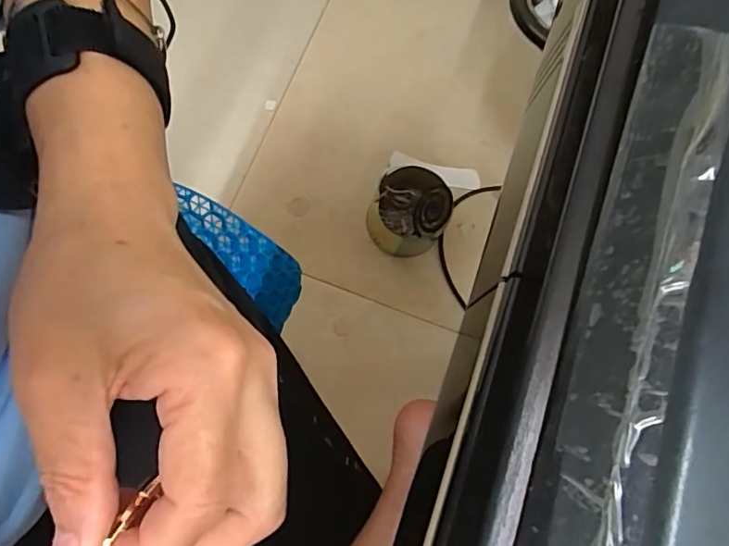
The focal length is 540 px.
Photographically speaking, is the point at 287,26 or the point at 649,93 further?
the point at 287,26

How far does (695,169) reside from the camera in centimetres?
18.5

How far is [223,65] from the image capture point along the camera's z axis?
1031 mm

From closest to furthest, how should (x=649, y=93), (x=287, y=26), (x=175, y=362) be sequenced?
(x=175, y=362) < (x=649, y=93) < (x=287, y=26)

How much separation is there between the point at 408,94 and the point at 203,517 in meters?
1.001

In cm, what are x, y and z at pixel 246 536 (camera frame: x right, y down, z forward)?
(-3.7, 8.3, 16.9)

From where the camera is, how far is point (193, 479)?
0.148 meters

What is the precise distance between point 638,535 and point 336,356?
764mm

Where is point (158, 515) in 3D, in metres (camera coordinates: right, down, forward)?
(-0.058, 0.069, 0.151)

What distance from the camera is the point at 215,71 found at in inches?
40.41

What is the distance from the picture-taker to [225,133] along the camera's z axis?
3.272 feet

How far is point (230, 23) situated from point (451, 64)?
0.440 metres

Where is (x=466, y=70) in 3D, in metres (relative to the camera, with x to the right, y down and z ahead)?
(0.199, -0.397, 1.054)

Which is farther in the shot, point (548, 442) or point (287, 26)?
point (287, 26)

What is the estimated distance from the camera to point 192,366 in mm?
150

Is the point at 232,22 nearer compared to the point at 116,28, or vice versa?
the point at 116,28

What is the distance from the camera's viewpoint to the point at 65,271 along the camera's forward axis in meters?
0.163

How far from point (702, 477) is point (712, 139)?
11.3cm

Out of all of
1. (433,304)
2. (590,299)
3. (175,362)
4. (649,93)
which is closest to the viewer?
(175,362)

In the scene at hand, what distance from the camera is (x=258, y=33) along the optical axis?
1039 millimetres

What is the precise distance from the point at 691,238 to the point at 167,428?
175 mm

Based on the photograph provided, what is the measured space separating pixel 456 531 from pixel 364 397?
69.2cm

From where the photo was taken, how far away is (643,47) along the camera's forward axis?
0.687 ft
